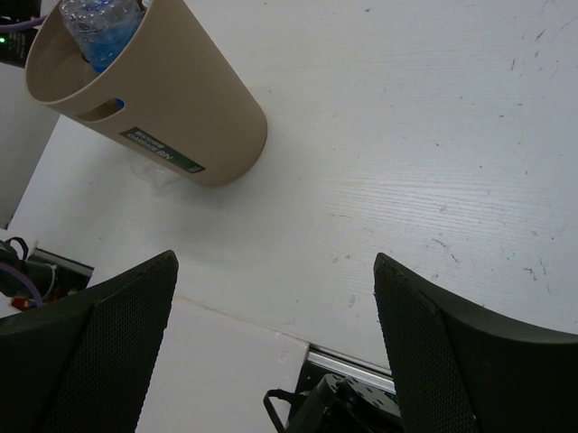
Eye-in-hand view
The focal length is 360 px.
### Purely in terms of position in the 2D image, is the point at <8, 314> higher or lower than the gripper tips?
Lower.

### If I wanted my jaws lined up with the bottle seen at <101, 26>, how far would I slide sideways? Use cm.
Left 15.7 centimetres.

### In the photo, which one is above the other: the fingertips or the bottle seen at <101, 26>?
The bottle seen at <101, 26>.

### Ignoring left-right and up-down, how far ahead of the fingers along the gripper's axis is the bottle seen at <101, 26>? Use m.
Around 0.237 metres.

